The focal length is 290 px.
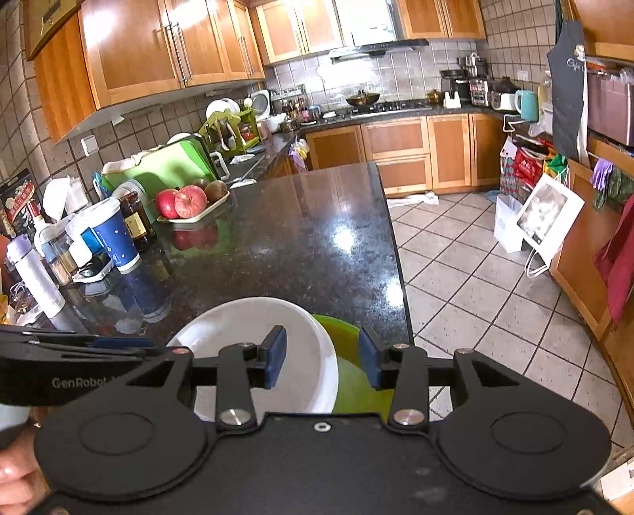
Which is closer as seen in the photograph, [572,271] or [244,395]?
[244,395]

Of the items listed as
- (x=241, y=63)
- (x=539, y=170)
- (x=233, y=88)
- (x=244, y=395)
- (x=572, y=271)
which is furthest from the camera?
(x=233, y=88)

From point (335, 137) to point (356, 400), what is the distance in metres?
2.608

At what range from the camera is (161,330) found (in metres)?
0.354

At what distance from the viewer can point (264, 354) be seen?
3.92 inches

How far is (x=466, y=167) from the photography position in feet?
8.291

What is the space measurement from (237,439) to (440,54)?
3.439 metres

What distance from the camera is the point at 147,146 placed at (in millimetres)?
1370

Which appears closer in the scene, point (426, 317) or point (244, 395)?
point (244, 395)

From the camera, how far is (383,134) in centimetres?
244.6

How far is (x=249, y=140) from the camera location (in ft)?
7.173

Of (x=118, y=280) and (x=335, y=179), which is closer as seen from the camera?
(x=118, y=280)

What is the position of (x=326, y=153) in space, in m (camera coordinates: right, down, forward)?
(0.019, -1.009, 2.605)

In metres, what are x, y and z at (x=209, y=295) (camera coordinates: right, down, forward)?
(-0.166, 0.047, 0.400)

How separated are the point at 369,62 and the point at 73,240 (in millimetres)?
3053

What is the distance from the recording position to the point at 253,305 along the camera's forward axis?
0.635 feet

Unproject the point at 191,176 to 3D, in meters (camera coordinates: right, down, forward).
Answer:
(-0.404, -0.261, 0.808)

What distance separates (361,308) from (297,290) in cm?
9.1

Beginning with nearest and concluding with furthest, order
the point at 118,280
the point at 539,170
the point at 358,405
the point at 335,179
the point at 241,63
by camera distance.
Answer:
the point at 358,405 → the point at 118,280 → the point at 335,179 → the point at 539,170 → the point at 241,63

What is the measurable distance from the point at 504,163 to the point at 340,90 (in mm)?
1818

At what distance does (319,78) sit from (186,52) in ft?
6.345

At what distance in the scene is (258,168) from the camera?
1.548 m

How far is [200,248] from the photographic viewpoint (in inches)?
21.13
